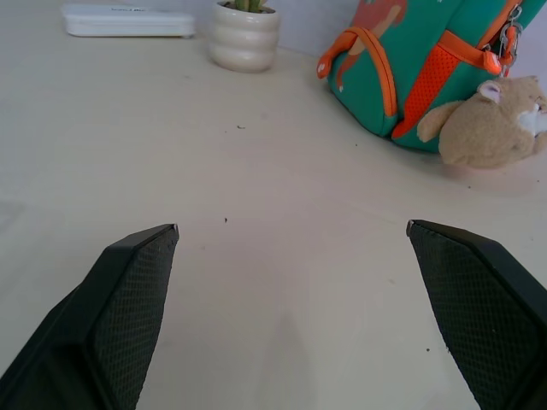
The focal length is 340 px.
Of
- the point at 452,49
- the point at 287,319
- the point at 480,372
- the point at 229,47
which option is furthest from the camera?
the point at 229,47

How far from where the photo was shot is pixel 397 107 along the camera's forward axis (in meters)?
0.371

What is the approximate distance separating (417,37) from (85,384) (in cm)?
39.6

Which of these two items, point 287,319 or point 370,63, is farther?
point 370,63

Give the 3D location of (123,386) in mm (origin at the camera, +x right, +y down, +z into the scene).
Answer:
(-28, 36, 66)

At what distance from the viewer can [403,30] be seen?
0.363 m

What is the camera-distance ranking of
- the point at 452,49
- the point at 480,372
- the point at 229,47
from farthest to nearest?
the point at 229,47 > the point at 452,49 > the point at 480,372

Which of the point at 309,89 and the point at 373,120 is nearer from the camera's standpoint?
the point at 373,120

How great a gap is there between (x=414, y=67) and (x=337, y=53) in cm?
14.4

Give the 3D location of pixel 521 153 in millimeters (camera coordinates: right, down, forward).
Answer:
(228, -43, 303)

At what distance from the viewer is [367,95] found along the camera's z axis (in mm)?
394

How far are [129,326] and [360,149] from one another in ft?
1.121

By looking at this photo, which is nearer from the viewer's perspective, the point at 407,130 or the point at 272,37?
the point at 407,130

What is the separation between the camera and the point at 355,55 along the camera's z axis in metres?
0.419

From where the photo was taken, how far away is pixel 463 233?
0.273 feet

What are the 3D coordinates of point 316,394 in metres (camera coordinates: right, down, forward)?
(0.022, 0.090, 0.157)

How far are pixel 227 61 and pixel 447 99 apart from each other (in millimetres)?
303

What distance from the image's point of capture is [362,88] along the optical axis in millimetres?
399

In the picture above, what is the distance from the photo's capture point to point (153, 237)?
87mm

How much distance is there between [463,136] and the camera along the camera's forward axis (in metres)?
0.316

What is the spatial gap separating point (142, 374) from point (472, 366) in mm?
72

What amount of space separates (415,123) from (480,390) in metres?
0.335

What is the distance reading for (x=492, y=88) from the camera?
0.977ft
